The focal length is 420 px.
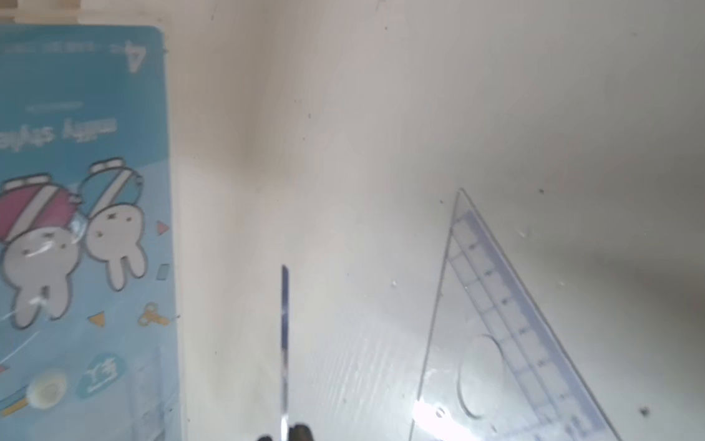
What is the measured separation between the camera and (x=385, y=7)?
0.575 feet

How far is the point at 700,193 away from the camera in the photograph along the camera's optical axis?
0.401ft

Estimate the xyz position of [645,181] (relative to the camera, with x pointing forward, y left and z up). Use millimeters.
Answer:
(128, -76, 10)

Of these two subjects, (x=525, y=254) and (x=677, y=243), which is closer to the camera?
(x=677, y=243)

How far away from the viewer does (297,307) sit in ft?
0.67

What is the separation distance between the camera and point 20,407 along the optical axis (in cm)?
12.4

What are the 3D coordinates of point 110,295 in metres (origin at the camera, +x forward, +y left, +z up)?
(0.137, 0.087, -0.025)

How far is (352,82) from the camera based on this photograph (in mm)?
184

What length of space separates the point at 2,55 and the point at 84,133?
0.091 feet

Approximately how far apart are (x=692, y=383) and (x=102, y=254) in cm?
17.1

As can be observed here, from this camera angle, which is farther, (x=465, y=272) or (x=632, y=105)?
(x=465, y=272)

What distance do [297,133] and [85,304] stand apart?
4.64 inches

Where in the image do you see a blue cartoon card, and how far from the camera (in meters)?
[55,243], 0.117 meters

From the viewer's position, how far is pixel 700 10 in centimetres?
12.2

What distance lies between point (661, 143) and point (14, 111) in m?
0.17

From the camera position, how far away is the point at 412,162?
168mm

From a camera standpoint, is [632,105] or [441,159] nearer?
[632,105]

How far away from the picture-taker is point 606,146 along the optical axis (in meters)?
0.13
